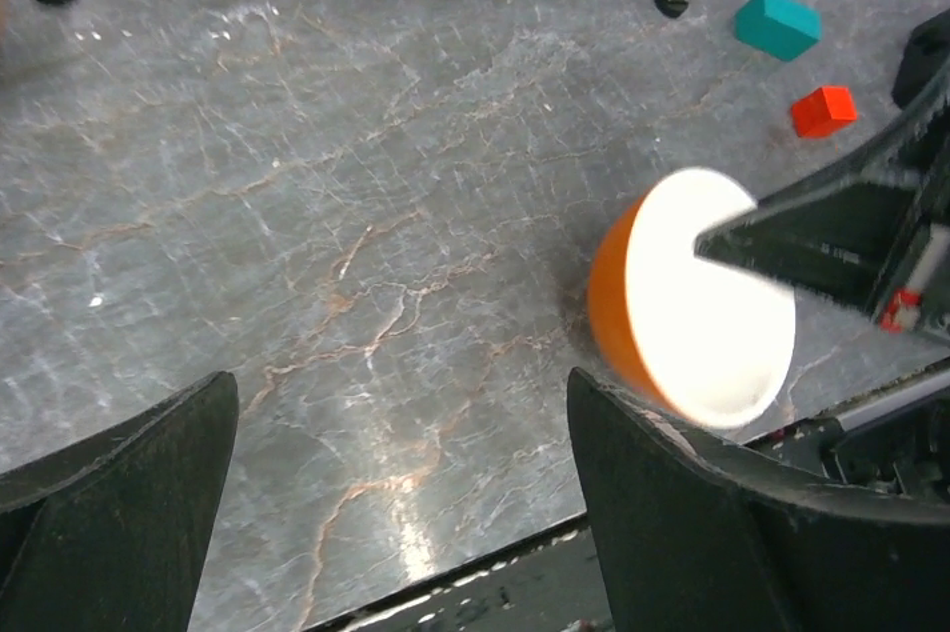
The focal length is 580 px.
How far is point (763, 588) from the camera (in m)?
0.066
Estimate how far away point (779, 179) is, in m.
0.393
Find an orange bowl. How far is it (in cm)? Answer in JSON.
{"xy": [694, 322], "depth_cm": 30.0}
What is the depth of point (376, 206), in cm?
29.9
